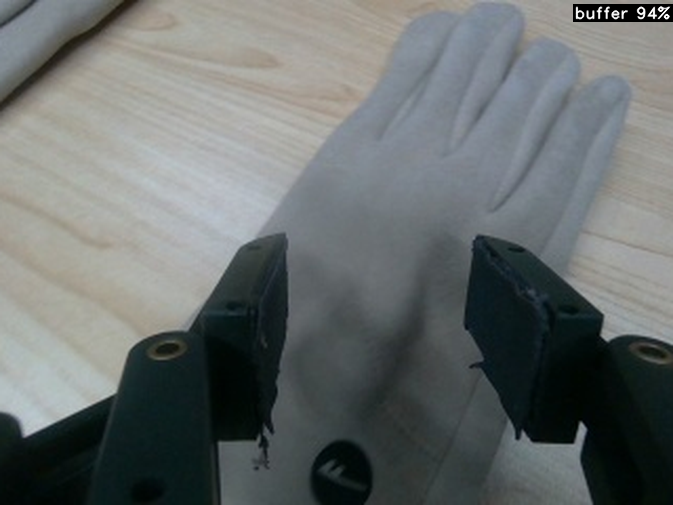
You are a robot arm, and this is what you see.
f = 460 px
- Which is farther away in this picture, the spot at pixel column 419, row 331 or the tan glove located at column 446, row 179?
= tan glove located at column 446, row 179
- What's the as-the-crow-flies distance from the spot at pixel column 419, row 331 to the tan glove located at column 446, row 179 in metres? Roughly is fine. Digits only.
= 0.05
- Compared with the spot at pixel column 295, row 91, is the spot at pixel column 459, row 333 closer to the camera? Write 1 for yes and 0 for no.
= 1
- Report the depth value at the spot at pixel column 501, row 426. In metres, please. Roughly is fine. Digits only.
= 0.10
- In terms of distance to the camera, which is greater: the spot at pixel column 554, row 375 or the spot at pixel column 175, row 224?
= spot at pixel column 175, row 224
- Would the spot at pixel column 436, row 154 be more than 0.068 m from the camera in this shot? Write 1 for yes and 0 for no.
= 1
